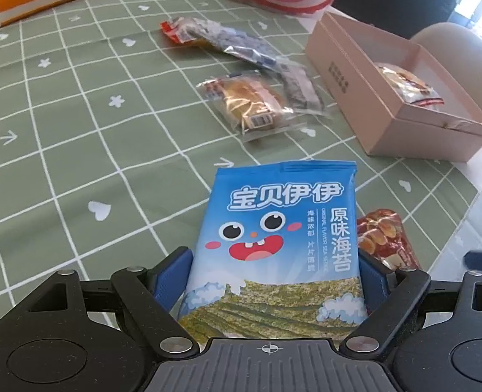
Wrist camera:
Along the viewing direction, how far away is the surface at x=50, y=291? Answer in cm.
8.2
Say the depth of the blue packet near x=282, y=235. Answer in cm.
14.4
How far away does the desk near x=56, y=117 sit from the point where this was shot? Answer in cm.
22.3
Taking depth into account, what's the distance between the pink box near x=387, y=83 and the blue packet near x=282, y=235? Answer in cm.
20.5
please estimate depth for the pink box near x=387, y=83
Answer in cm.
26.0
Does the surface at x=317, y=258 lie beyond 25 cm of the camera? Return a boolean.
False
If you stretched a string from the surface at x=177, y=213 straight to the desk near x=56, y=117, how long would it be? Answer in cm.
13.5
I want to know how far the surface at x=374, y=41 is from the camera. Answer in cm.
39.4
